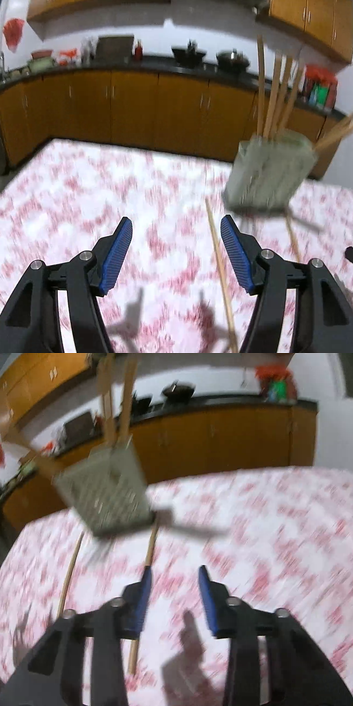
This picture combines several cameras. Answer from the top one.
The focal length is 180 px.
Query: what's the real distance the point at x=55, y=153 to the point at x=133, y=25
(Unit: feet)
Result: 6ft
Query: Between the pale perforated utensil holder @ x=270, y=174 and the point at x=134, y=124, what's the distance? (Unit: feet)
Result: 4ft
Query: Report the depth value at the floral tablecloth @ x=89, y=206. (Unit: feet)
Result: 1ft
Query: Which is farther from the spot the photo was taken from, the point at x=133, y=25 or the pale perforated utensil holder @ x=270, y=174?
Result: the point at x=133, y=25
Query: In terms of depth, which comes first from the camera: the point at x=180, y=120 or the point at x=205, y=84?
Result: the point at x=205, y=84
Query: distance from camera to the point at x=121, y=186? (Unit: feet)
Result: 1ft
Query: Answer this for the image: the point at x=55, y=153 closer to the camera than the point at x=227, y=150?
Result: yes
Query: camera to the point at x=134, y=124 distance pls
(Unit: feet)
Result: 5ft
